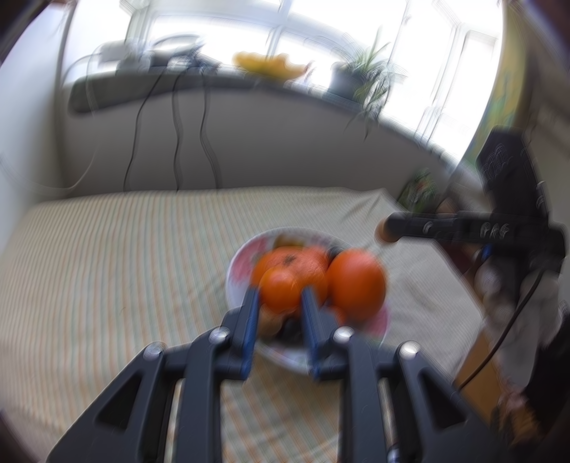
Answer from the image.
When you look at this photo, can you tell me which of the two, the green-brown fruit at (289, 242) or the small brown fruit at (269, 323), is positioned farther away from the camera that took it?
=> The green-brown fruit
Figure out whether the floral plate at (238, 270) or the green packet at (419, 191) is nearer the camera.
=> The floral plate
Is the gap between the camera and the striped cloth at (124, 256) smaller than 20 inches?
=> Yes
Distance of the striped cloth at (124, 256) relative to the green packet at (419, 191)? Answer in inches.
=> About 37.7 inches
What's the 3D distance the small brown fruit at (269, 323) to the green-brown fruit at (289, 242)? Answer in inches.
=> About 4.0 inches
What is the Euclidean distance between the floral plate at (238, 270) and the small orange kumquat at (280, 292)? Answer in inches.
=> About 4.2 inches
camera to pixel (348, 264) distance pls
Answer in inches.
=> About 8.0 inches
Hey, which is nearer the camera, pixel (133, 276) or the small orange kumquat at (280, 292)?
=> The small orange kumquat at (280, 292)
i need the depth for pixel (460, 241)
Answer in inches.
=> About 4.4 inches
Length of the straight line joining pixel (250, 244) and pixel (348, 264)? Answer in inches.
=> About 4.2 inches
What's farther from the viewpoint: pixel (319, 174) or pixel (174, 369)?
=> Pixel (319, 174)
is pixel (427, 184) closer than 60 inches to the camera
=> Yes
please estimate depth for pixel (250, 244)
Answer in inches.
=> About 9.4 inches
